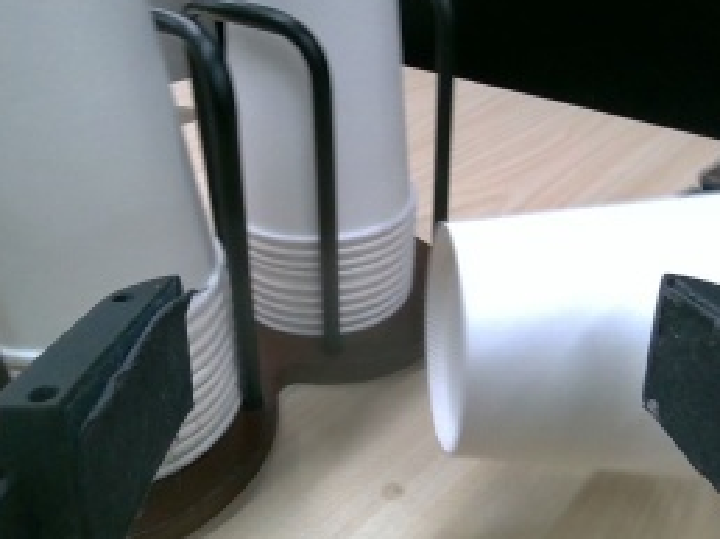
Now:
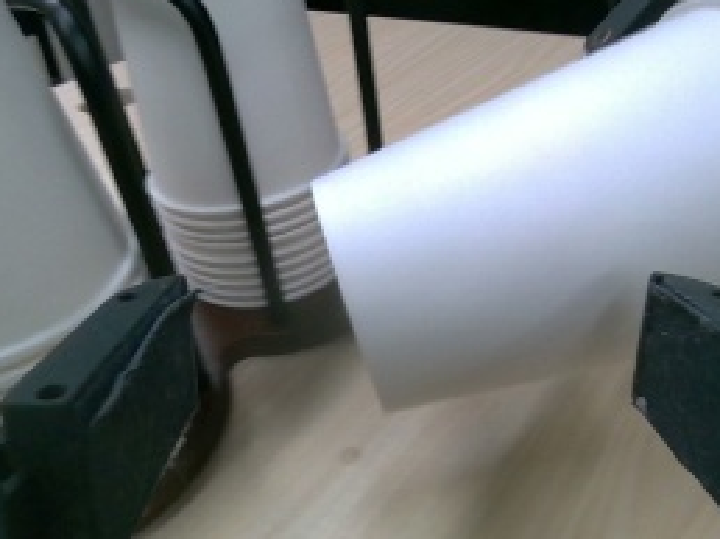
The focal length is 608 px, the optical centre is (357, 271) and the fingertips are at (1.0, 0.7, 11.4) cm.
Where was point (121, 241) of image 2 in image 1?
[211, 256]
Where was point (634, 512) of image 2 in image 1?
out of view
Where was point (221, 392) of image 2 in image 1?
[271, 413]
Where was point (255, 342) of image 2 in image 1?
[306, 368]
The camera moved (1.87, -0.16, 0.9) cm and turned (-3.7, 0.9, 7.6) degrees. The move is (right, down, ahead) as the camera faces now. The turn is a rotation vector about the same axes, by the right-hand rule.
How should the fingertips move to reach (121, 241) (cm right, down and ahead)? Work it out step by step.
In image 1: (211, 256)
Lens distortion: small
Corrected for the turn = (211, 256) rotated by (3.7, -0.9, -7.6) degrees = (197, 237)
Disparity in x = 197 - 121 = 76 px
Pixels from centre = 197 - 357 = -160 px
Depth = (focal length × move right - pixels from centre × move ahead) / disparity = (608 × 1.87 - (-160) × 0.9) / 76 = (1136.96 - (-144)) / 76 = 1280.96 / 76 = 16.9 cm
Right of the camera = (x - centre x) × depth / focal length = (121 - 357) × 16.9 / 608 = -6.6 cm
Down from the camera = (y - centre y) × depth / focal length = (241 - 271) × 16.9 / 608 = -0.8 cm
From the fingertips = (right, down, depth) - fingertips = (-6.6, -0.8, 16.9) - (1.0, 0.7, 11.4) = (-7.6, -1.5, 5.5) cm
Is that point where the fingertips would close? no
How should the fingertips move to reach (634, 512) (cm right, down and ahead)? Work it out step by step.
In image 1: out of view, so can't triangulate
Depth ≈ 16.1 cm
Right of the camera = (x - centre x) × depth / focal length = (634 - 357) × 16.1 / 608 = 7.3 cm
Down from the camera = (y - centre y) × depth / focal length = (512 - 271) × 16.1 / 608 = 6.4 cm
From the fingertips = (right, down, depth) - fingertips = (7.3, 6.4, 16.1) - (1.0, 0.7, 11.4) = (6.3, 5.7, 4.7) cm
Is that point where the fingertips would close? no
